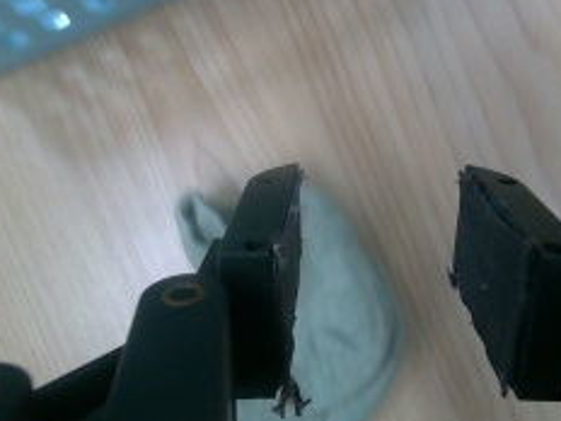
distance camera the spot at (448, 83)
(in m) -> 0.185 metres
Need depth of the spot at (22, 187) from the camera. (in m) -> 0.199 metres
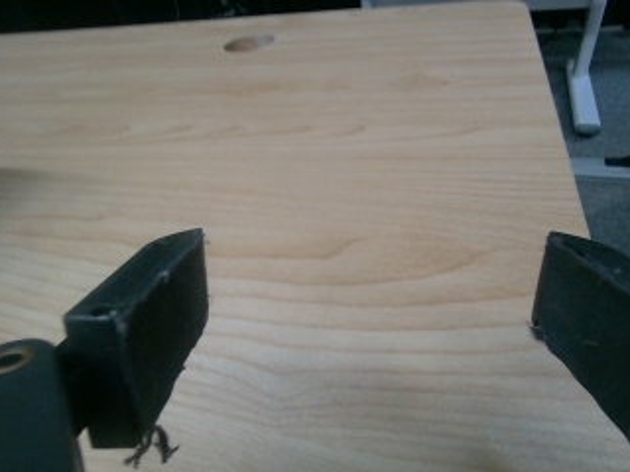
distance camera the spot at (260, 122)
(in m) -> 0.286 metres
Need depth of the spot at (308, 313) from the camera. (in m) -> 0.160 metres
